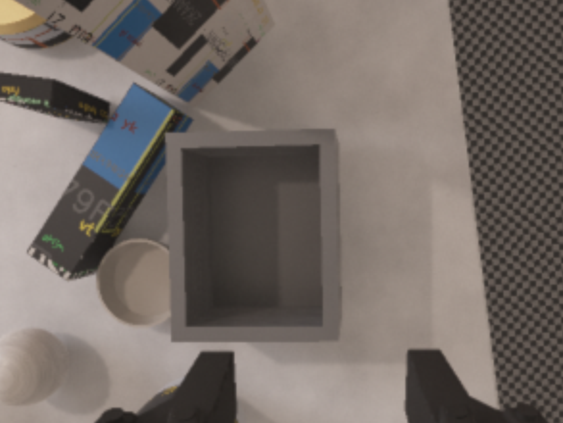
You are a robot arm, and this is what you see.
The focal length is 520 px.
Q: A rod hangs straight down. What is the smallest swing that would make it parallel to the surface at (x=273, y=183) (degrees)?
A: 90
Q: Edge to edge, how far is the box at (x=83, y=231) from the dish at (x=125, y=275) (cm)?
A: 0.5
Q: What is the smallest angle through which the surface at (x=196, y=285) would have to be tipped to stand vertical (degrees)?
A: 0
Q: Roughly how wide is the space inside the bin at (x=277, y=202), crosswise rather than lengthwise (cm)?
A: 6.6
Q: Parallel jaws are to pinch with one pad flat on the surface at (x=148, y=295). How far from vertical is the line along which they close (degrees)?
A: 0
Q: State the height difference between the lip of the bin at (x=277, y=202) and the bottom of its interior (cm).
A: 4.9
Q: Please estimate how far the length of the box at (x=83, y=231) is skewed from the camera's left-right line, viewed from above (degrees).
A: 56
